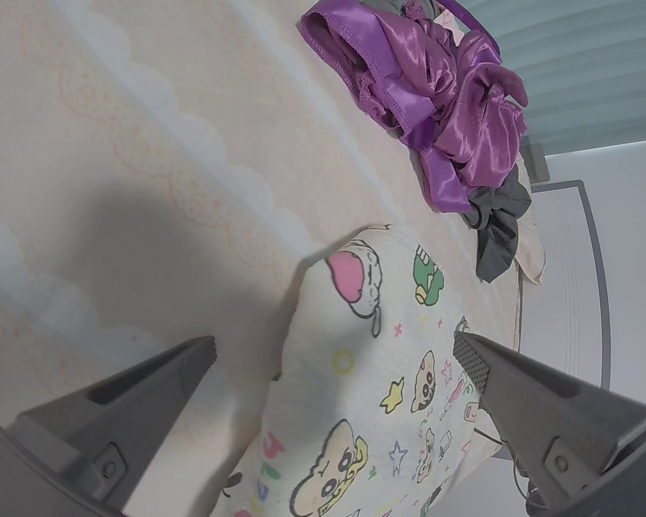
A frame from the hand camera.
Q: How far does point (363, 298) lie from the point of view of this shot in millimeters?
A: 122 mm
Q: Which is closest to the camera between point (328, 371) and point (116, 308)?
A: point (116, 308)
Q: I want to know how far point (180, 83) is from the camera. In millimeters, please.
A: 78 mm
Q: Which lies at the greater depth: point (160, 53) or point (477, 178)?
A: point (477, 178)
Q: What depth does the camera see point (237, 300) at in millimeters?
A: 102 mm
